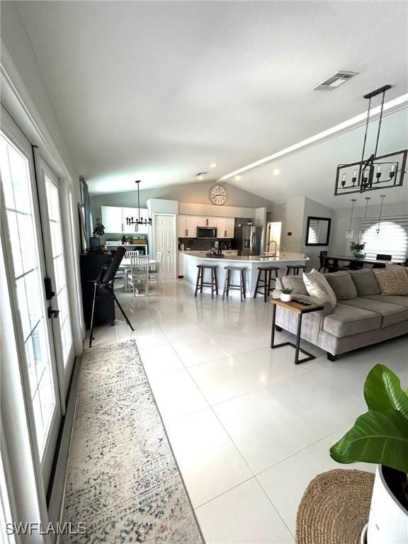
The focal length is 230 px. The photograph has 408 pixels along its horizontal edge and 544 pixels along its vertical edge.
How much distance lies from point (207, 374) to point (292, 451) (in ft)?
3.36

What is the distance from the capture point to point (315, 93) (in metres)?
2.48

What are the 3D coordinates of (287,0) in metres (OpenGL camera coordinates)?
(0.47, 1.53, -1.29)

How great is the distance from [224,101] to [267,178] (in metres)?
5.04

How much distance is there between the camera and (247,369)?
8.14ft

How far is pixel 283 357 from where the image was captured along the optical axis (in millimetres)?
2742

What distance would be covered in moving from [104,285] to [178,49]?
260 cm

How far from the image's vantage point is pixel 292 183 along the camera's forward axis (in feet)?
22.7

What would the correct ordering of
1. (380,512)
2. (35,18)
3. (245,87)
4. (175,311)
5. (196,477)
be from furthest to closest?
(175,311) → (245,87) → (196,477) → (35,18) → (380,512)

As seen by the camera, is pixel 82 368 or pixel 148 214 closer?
pixel 82 368

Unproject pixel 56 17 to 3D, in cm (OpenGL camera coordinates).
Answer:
(-72, 123, -111)

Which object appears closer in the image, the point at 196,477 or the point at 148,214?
the point at 196,477

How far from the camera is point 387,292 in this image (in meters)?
3.60

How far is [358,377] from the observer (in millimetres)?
2377

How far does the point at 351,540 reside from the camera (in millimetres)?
705

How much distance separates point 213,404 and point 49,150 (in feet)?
7.63

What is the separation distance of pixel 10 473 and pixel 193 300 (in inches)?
170

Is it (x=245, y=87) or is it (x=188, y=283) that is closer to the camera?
(x=245, y=87)

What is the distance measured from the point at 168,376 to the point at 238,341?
1.14 m

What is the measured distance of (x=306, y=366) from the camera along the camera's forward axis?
2561 millimetres

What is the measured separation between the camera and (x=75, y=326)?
8.80ft

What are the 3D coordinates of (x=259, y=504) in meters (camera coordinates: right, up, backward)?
(0.31, -1.28, -1.26)

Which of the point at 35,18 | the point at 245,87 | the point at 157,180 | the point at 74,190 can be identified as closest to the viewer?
the point at 35,18
